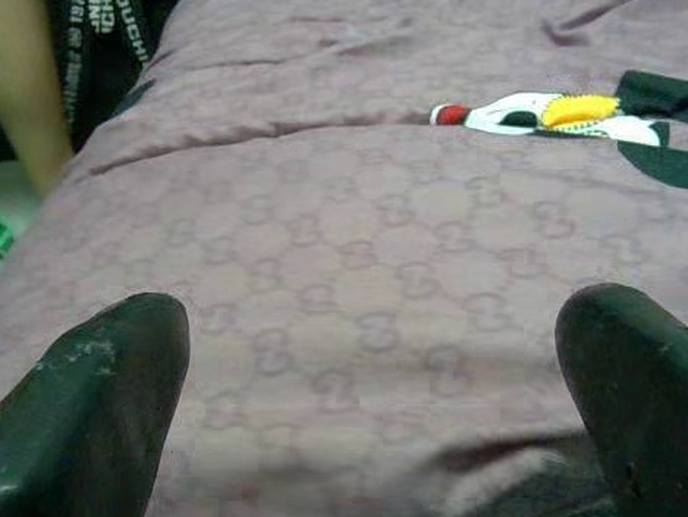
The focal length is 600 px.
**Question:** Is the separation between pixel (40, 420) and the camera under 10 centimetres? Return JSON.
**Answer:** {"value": true}

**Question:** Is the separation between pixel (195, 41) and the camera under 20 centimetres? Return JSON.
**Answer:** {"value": false}

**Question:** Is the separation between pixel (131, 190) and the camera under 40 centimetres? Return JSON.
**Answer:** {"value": true}

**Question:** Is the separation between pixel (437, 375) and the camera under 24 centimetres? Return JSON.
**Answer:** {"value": true}

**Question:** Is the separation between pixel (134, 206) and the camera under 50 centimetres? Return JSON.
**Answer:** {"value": true}

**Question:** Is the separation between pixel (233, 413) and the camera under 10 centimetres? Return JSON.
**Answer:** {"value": false}

